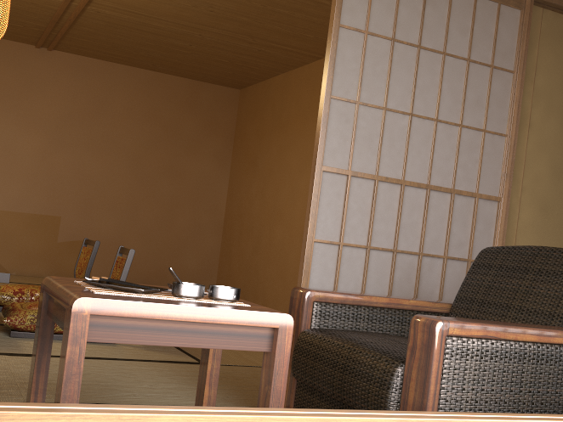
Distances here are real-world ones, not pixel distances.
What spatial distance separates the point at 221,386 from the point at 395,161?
1467 mm

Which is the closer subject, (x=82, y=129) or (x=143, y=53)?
(x=143, y=53)

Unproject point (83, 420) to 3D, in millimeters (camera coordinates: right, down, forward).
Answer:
(-271, 288, 1028)

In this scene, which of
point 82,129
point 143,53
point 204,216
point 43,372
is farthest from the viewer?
point 204,216

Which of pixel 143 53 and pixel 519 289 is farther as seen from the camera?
pixel 143 53

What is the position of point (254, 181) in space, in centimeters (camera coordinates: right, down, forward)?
(-30, -33, 845)

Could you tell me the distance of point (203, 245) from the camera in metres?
9.08

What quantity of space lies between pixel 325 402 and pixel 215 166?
6941 mm

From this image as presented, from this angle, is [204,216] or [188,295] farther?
[204,216]

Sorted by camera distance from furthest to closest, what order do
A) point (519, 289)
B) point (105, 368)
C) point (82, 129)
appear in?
1. point (82, 129)
2. point (105, 368)
3. point (519, 289)

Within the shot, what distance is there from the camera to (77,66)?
8.46 metres

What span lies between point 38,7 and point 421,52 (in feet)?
12.7

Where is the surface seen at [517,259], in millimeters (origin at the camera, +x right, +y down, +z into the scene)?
(826, 170, 2628)

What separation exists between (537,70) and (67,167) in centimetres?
603

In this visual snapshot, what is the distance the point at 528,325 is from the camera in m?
2.08

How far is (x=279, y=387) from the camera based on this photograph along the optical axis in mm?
1845

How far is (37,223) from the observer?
8290mm

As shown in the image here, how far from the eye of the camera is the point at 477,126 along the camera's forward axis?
459 centimetres

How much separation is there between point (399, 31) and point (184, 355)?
217 cm

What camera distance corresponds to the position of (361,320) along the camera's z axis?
2.66 metres

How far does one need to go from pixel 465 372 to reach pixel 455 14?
10.6 ft

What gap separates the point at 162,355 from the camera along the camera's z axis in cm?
406

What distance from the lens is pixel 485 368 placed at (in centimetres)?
195
